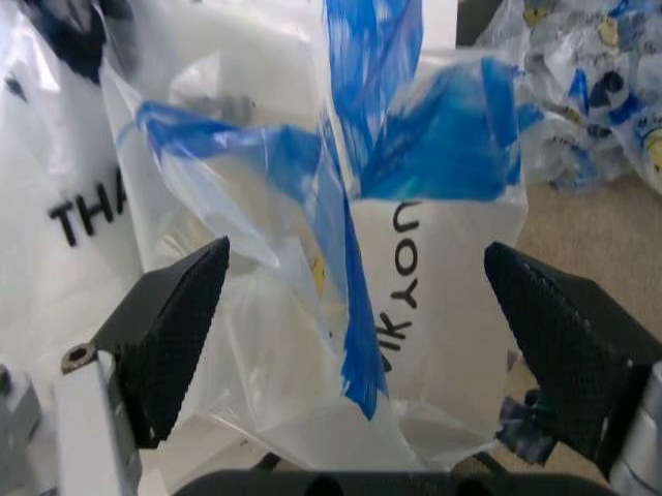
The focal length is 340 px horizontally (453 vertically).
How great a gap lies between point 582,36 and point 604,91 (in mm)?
122

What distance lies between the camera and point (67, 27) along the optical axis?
0.199m

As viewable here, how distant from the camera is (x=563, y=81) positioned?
30.25 inches

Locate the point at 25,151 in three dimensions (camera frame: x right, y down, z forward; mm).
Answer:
(-194, -46, 211)

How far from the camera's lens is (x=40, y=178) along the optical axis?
21.9cm

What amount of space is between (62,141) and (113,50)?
56 millimetres

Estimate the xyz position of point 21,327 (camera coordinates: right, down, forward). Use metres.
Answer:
(-0.222, 0.043, 0.239)

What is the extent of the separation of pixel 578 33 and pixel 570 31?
0.093ft

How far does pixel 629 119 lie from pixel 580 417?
0.856m

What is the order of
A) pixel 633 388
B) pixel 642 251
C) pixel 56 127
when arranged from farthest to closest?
1. pixel 642 251
2. pixel 56 127
3. pixel 633 388

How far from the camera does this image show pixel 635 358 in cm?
7.0

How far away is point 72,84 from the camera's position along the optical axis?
214 millimetres

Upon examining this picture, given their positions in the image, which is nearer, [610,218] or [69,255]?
[69,255]

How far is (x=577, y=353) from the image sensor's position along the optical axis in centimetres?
8.1

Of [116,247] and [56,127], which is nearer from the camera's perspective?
[56,127]

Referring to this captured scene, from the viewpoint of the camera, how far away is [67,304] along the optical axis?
0.830ft

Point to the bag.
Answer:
[414, 310]

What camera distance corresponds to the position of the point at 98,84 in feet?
0.726
